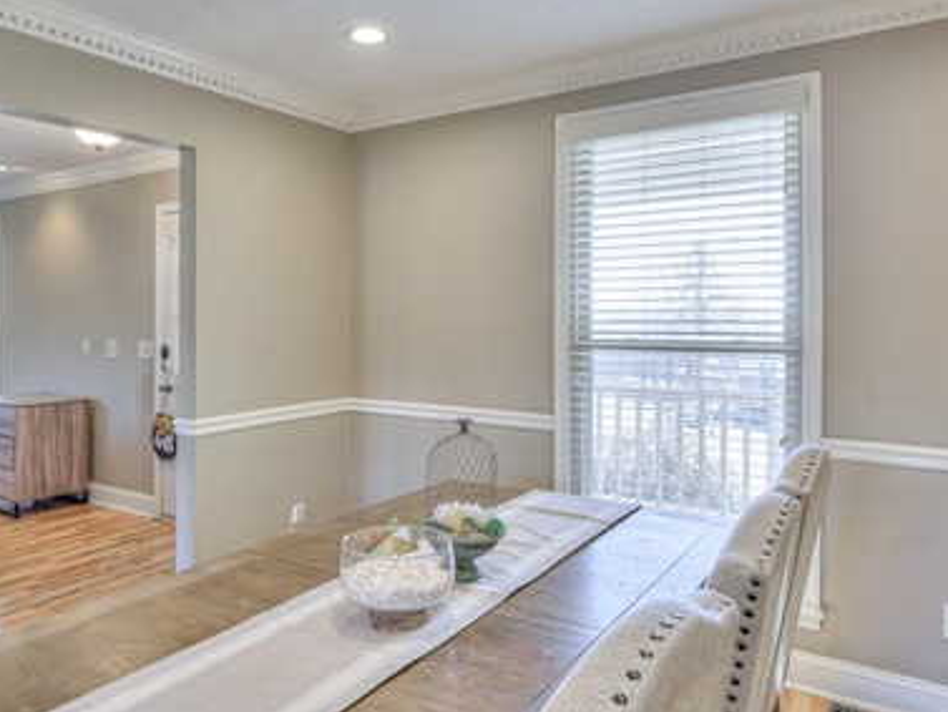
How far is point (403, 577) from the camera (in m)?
1.421
